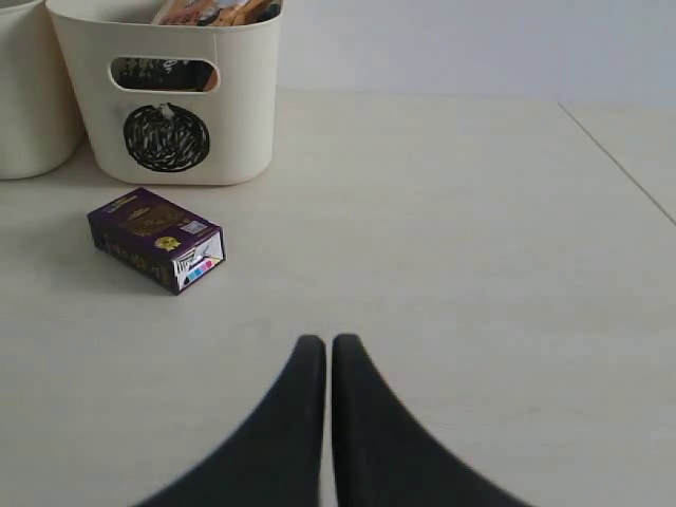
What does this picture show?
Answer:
A dark gripper points over a pale tabletop where a small purple box lies near two off-white bins.
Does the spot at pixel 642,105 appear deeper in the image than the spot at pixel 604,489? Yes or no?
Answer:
Yes.
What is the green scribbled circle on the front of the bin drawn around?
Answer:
The scribbled circle is black, not green.
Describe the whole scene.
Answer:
Two off-white plastic bins stand at the back left of a light-coloured table, and the one fully facing the camera has a black scribbled circle below its handle hole and some packaged items inside. A small dark purple box lies on the table in front of them. Two dark gripper fingers reach in from the bottom, and the right side of the table is mostly empty.
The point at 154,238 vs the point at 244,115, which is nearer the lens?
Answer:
The point at 154,238.
